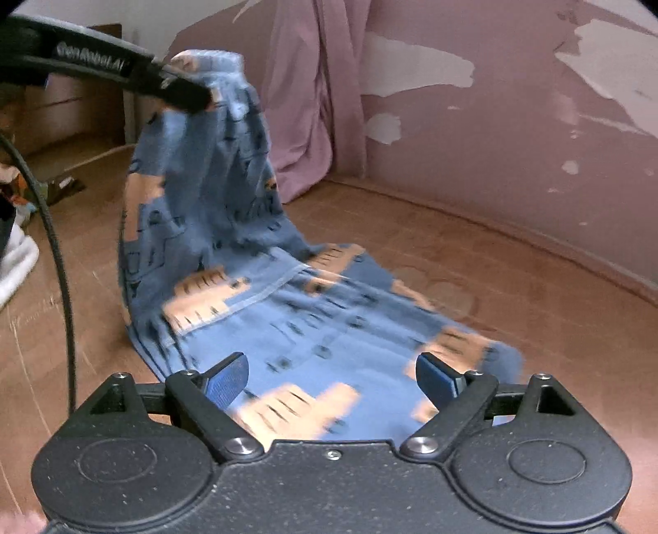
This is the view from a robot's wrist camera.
**Question:** How much farther than the bamboo mat @ (514, 288) is the spot at pixel (405, 210) from the camera?
**Answer:** Looks like 13.9 centimetres.

**Question:** Is the wall @ (493, 135) out past 100 centimetres from the camera? Write 1 for yes and 0 for no.
**Answer:** 0

**Question:** Based on this photo, what's the distance between the wall @ (493, 135) and the bamboo mat @ (514, 288)?
**Answer:** Estimated: 28.7 centimetres.

**Question:** Find the depth of the spot at pixel (282, 122).
**Answer:** Roughly 49.5 centimetres.

**Question:** camera to the spot at pixel (492, 95) distance pls
**Answer:** Estimated at 39.1 centimetres.

**Question:** Which is nearest the camera out of the spot at pixel (419, 230) and the spot at pixel (455, 281)?
**Answer:** the spot at pixel (455, 281)

